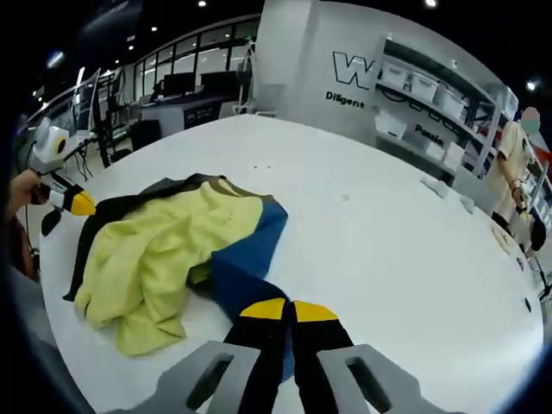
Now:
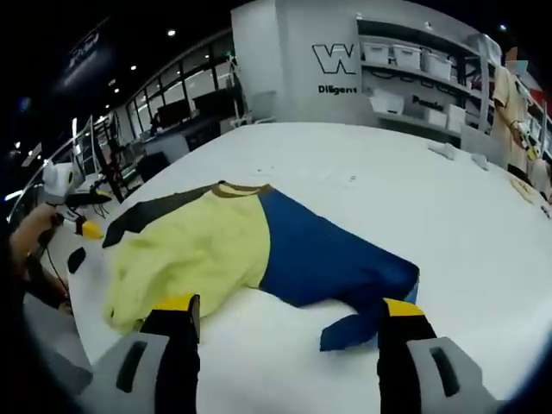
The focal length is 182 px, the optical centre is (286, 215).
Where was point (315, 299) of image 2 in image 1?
hidden
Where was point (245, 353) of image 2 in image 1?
hidden
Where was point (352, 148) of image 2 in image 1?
[349, 165]
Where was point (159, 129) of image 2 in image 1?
[160, 97]
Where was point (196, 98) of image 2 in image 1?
[204, 74]
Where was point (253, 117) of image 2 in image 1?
[254, 107]
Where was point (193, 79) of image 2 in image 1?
[207, 55]
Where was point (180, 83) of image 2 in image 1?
[193, 55]
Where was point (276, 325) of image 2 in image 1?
hidden
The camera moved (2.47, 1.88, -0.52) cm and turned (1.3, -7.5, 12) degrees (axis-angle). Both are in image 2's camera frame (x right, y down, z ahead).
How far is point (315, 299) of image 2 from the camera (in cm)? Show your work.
In image 1: hidden, so can't triangulate
Depth: about 18.2 cm
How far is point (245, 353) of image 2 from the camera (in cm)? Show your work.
In image 1: hidden, so can't triangulate
Depth: about 14.4 cm
